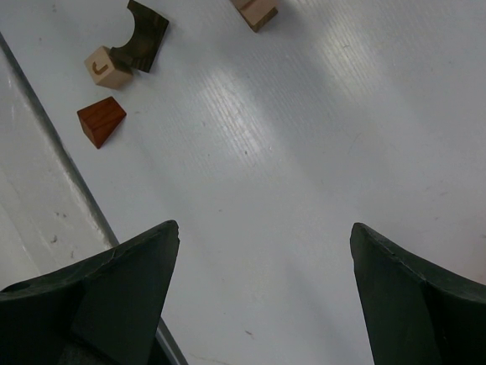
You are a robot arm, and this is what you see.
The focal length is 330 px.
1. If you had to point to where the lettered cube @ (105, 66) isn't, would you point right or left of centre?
Right.
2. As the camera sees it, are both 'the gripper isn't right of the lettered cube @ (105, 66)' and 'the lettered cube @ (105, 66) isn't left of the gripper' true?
No.
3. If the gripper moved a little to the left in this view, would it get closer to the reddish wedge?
Yes.
